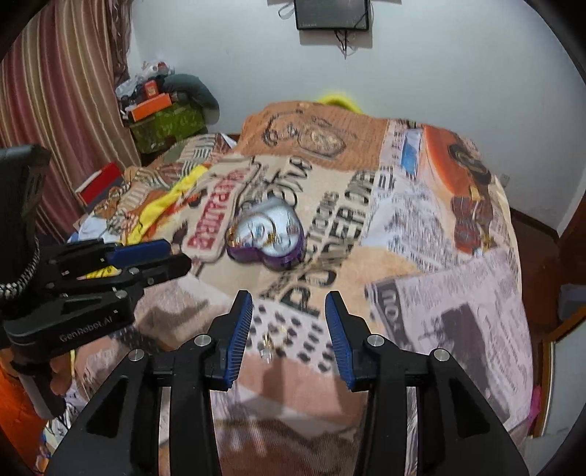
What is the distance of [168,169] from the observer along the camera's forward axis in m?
0.918

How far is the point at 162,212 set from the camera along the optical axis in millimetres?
436

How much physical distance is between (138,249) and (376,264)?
0.752ft

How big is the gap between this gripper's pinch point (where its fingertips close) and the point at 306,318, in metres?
0.079

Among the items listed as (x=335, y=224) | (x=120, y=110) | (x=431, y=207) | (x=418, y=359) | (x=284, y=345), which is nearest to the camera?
(x=418, y=359)

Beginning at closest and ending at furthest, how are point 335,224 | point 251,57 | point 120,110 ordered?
point 335,224 → point 251,57 → point 120,110

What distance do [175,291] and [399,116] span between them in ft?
4.574

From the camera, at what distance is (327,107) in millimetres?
645

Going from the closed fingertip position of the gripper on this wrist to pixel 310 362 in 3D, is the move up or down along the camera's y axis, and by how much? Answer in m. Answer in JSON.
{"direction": "down", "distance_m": 0.063}

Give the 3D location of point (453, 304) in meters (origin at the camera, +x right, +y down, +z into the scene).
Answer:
(0.200, 0.074, 0.206)

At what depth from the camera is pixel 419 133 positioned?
0.541 metres

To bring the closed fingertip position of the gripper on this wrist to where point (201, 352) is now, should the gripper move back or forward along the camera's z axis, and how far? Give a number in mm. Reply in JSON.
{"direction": "back", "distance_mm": 60}

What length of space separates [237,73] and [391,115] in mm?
1037

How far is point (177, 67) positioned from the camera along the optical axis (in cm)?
123.6

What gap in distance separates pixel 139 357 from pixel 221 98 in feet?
5.786

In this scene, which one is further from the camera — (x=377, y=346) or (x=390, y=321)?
(x=390, y=321)

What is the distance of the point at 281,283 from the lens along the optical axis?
24.2 cm

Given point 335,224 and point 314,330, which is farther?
point 335,224

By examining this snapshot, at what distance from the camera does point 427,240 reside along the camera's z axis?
0.271 m

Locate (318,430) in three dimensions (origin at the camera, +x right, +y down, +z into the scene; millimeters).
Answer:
(24, 134, 118)

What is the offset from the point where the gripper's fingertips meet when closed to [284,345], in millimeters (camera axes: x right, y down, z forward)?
(-2, 53, 54)

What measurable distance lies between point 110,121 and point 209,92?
816 millimetres

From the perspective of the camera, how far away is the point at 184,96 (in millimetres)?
1220

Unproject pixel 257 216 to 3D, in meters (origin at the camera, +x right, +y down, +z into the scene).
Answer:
(-0.037, -0.034, 0.298)

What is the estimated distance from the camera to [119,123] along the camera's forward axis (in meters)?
1.205

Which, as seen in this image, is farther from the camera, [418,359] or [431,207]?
[431,207]

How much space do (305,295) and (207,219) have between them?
0.206 metres
